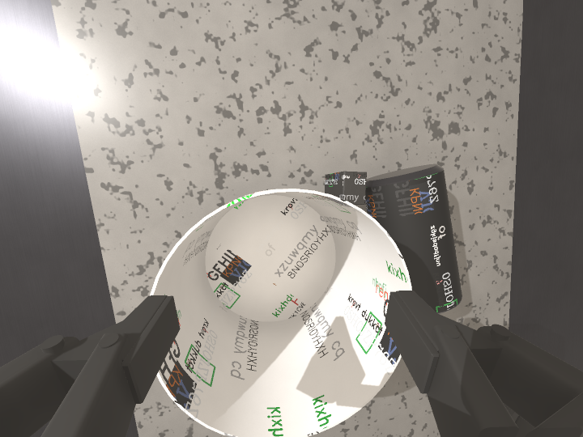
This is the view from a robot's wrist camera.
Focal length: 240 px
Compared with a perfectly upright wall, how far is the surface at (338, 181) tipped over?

0°.

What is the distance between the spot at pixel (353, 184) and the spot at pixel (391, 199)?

0.033 meters.

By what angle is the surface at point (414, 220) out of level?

25°.

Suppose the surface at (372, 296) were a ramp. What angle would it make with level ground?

89°.

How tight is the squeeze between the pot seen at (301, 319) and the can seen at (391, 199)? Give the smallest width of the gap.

0.026 meters.

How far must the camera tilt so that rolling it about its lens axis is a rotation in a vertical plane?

78°.

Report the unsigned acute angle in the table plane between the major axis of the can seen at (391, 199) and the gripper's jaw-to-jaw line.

76°.

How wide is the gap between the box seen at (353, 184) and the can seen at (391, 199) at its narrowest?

0.008 meters.

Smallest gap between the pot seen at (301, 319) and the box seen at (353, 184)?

0.008 meters.

